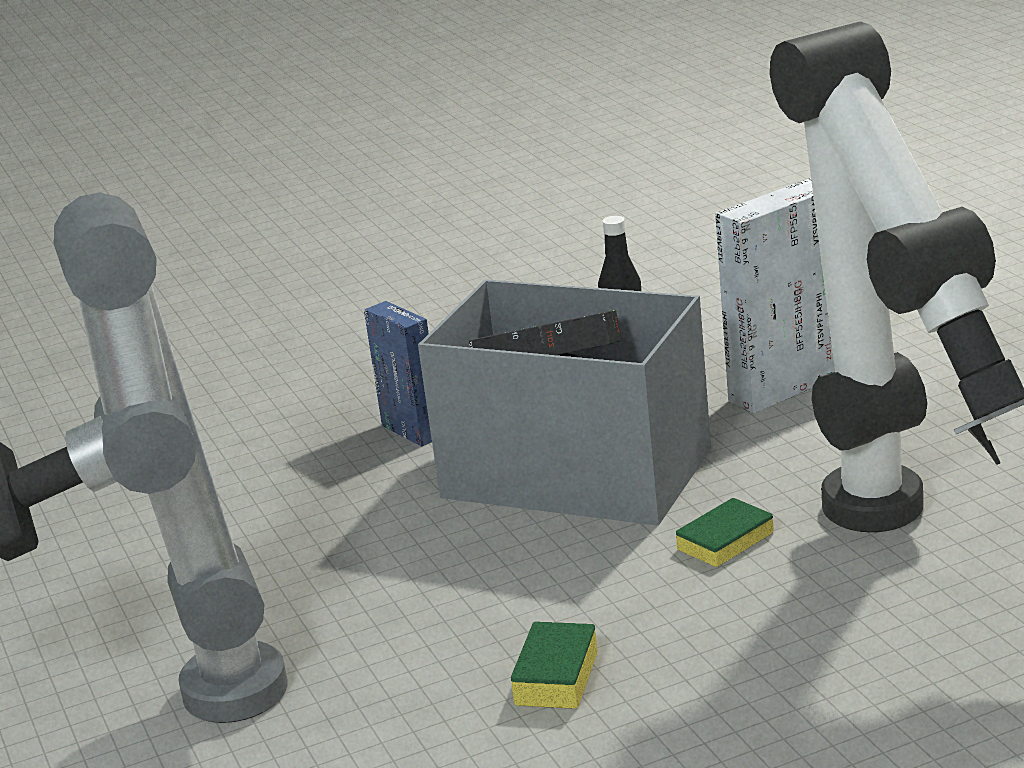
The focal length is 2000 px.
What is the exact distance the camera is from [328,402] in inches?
112.71

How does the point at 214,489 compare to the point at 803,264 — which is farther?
the point at 803,264

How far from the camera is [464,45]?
436.9cm

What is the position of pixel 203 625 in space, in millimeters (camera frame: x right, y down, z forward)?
(-328, 257, 2128)

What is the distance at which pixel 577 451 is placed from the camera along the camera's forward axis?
2.46 meters

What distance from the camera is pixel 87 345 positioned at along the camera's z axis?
3.14 metres

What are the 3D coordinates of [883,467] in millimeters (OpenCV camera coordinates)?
(441, 99, 2373)

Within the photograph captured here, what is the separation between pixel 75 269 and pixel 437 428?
0.70m

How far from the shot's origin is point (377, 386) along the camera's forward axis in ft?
9.01

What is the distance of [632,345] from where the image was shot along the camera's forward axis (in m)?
2.59

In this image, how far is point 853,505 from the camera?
7.806ft

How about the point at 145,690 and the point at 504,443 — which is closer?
the point at 145,690

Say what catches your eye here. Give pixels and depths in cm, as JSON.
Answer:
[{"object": "box", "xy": [772, 298], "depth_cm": 264.0}]

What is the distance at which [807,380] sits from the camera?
8.944ft

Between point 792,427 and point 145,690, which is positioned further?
point 792,427

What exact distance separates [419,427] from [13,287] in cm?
102.6

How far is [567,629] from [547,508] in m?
0.33

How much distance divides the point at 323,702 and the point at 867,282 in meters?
0.78
